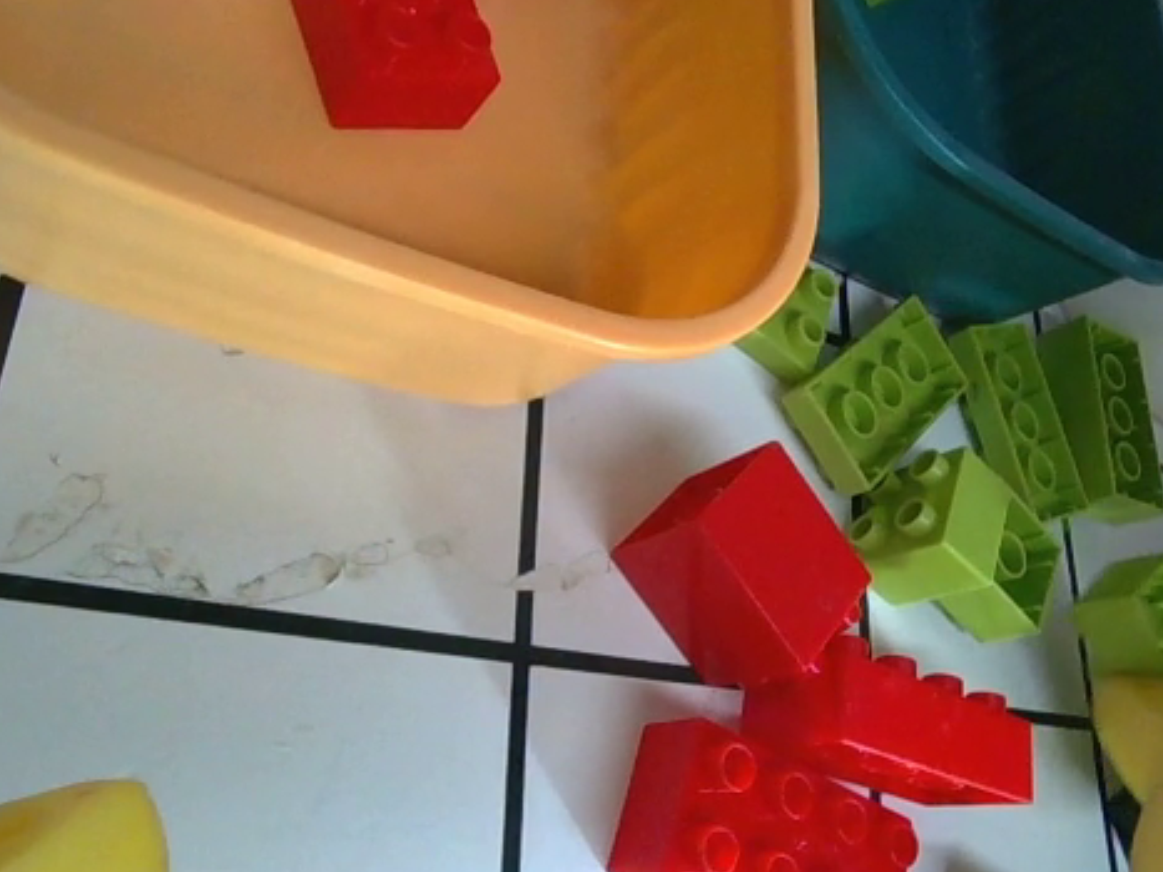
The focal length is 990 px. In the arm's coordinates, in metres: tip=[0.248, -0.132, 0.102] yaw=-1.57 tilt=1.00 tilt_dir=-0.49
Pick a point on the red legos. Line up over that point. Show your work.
Red legos: pixel (785, 825)
Where the gripper would land: (310, 837)
Error right in the image: about 0.089 m
Error up in the image: about 0.003 m
Image right, in the arm's axes = (cos(yaw), sin(yaw)) = (cos(-1.57), sin(-1.57)) = (0.001, -1.000)
Image up, in the arm's axes = (-sin(yaw), cos(yaw)) = (1.000, 0.001)
Move = error right * image right + error up * image up = 0.089 * (0.001, -1.000) + 0.003 * (1.000, 0.001) = (0.003, -0.089) m
Goal = tip + move = (0.248, -0.132) + (0.003, -0.089) = (0.251, -0.221) m
Distance to move = sqrt(0.003^2 + (-0.089)^2) = 0.089 m
Lined up already (within 0.02 m)? 0.089 >= 0.02, so no
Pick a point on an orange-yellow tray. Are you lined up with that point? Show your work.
Orange-yellow tray: pixel (661, 165)
Where the gripper would land: (310, 837)
Error right in the image: about 0.053 m
Error up in the image: about 0.142 m
Image right, in the arm's axes = (cos(yaw), sin(yaw)) = (cos(-1.57), sin(-1.57)) = (0.001, -1.000)
Image up, in the arm's axes = (-sin(yaw), cos(yaw)) = (1.000, 0.001)
Move = error right * image right + error up * image up = 0.053 * (0.001, -1.000) + 0.142 * (1.000, 0.001) = (0.142, -0.053) m
Goal = tip + move = (0.248, -0.132) + (0.142, -0.053) = (0.390, -0.185) m
Distance to move = sqrt(0.142^2 + (-0.053)^2) = 0.152 m
Lined up (within 0.02 m)? 0.152 >= 0.02, so no
